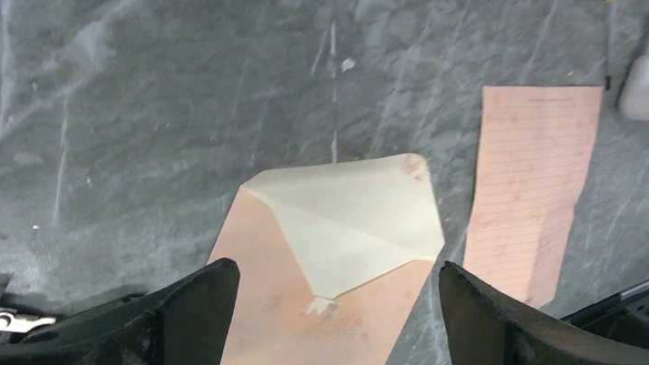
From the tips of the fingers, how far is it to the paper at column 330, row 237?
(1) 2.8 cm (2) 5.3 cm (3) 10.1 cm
3
